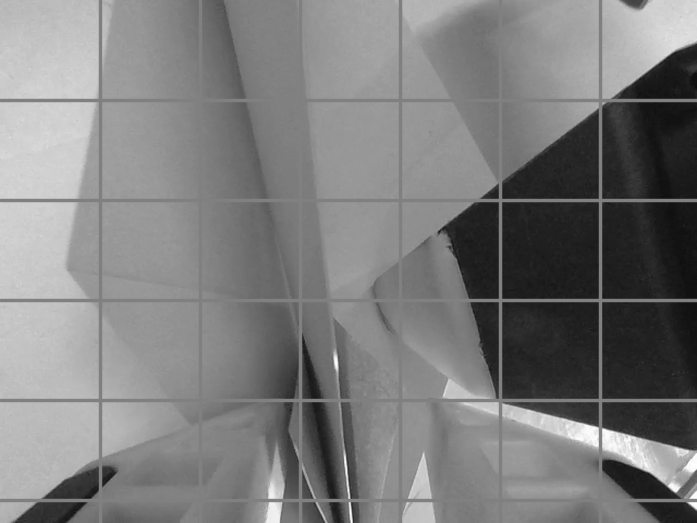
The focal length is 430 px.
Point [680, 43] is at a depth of 0.179 metres.
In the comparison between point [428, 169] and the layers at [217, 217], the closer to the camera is the layers at [217, 217].
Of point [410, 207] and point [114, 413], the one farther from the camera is point [410, 207].
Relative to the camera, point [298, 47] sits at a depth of 0.112 metres.
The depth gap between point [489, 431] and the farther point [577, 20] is 0.080 metres.
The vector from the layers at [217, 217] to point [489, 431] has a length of 0.077 metres.
